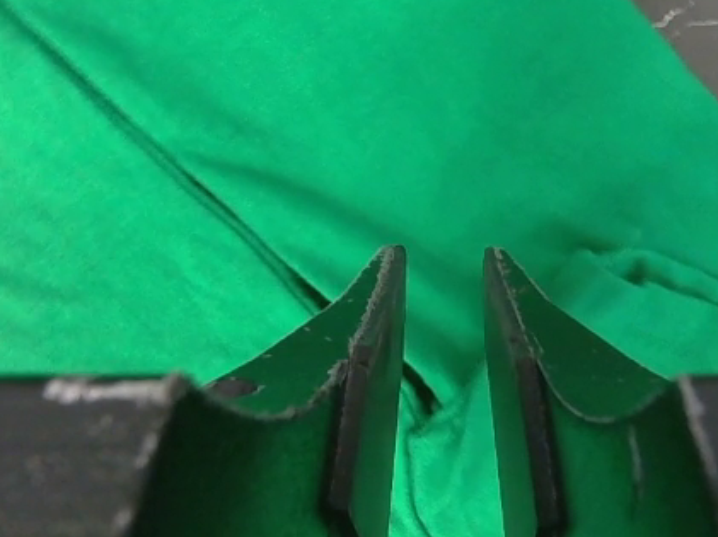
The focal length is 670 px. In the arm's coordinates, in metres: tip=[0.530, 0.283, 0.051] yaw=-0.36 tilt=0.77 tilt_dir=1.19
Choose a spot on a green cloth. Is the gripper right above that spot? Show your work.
Green cloth: pixel (244, 28)
Spot straight below the gripper: (441, 232)
Gap right in the picture ≈ -0.053 m
Gap up in the picture ≈ 0.057 m
Picture right, in the arm's axes = (cos(yaw), sin(yaw)) = (cos(-0.36), sin(-0.36)) = (0.936, -0.352)
Picture up, in the arm's axes = (-sin(yaw), cos(yaw)) = (0.352, 0.936)
Move = gap right × picture right + gap up × picture up = -0.053 × (0.936, -0.352) + 0.057 × (0.352, 0.936) = (-0.030, 0.072) m
New position = tip + move = (0.530, 0.283) + (-0.030, 0.072) = (0.500, 0.355) m
Length of the move = √((-0.030)² + 0.072²) = 0.078 m
Lined up (within 0.02 m)? 0.078 ≥ 0.02, so no
